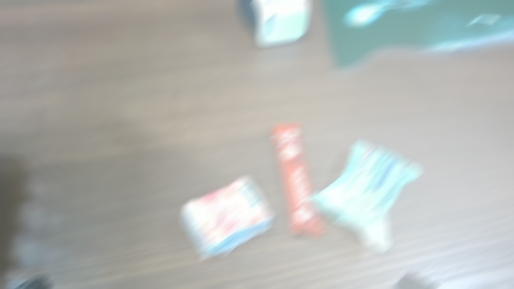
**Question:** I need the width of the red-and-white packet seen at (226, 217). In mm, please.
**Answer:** The estimated width of the red-and-white packet seen at (226, 217) is 73 mm.

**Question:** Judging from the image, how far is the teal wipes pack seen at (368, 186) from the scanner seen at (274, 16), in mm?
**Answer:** Going straight from the teal wipes pack seen at (368, 186) to the scanner seen at (274, 16) covers 316 mm.

